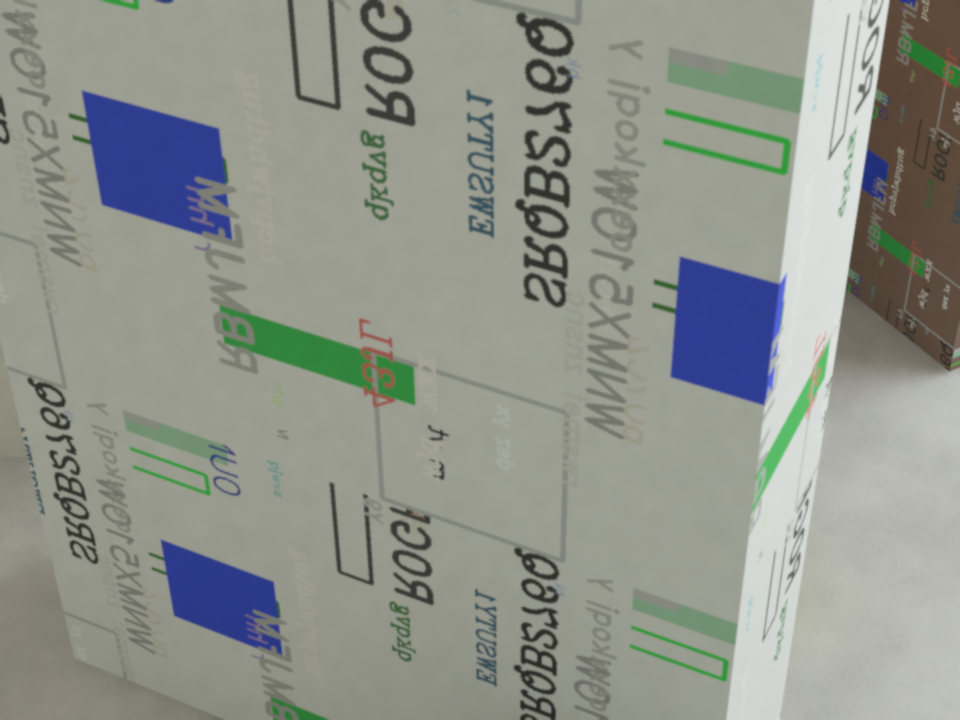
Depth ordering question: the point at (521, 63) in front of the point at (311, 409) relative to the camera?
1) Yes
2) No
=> 1) Yes
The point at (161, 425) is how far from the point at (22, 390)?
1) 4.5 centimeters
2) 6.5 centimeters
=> 1) 4.5 centimeters
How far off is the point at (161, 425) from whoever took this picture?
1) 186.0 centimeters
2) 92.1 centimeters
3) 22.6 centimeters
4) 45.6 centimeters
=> 4) 45.6 centimeters
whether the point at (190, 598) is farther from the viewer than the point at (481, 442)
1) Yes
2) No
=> 1) Yes
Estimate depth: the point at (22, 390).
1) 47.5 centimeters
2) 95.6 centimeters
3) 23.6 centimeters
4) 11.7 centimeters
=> 1) 47.5 centimeters
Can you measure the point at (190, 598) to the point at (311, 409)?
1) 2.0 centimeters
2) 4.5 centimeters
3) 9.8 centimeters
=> 3) 9.8 centimeters
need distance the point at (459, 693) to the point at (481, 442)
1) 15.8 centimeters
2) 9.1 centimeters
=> 2) 9.1 centimeters
